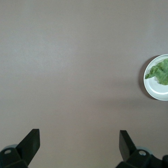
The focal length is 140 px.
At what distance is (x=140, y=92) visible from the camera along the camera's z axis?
1.955ft

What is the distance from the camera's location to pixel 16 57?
0.591 metres

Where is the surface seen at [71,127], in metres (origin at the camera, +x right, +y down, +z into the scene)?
(-0.059, 0.199, 0.624)

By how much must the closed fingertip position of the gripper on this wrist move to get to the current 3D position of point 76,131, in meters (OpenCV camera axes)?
(-0.031, 0.154, 0.462)

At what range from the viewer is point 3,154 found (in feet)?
0.340

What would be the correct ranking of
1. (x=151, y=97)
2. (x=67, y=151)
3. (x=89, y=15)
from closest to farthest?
(x=89, y=15)
(x=151, y=97)
(x=67, y=151)

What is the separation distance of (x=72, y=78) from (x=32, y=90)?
7.27 inches

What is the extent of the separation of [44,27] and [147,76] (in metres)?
0.483

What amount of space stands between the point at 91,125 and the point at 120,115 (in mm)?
141

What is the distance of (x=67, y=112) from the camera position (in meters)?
0.616

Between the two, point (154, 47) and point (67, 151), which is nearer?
point (154, 47)

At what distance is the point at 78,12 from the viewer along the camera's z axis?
0.561 meters

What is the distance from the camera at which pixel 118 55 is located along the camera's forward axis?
22.76 inches

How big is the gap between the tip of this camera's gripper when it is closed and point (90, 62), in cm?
45.0

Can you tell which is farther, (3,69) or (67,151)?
(67,151)

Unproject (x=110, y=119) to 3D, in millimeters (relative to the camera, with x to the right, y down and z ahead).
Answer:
(122, 164, 615)

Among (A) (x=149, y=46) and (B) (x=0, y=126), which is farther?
(B) (x=0, y=126)

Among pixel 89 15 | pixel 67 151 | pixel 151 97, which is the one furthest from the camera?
pixel 67 151

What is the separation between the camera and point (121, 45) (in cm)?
57.2

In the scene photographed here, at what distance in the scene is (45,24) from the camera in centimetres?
57.0

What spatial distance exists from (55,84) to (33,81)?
10.1 cm

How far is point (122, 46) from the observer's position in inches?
22.55

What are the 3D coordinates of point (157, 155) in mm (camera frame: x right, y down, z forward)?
(349, 343, 629)

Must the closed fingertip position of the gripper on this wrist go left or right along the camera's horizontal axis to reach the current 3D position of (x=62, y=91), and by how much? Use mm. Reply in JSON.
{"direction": "left", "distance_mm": 90}

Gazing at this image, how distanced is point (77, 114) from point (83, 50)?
0.284 m

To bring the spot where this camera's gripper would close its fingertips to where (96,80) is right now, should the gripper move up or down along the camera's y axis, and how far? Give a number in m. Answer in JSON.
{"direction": "up", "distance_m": 0.082}

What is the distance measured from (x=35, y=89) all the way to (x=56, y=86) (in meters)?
0.096
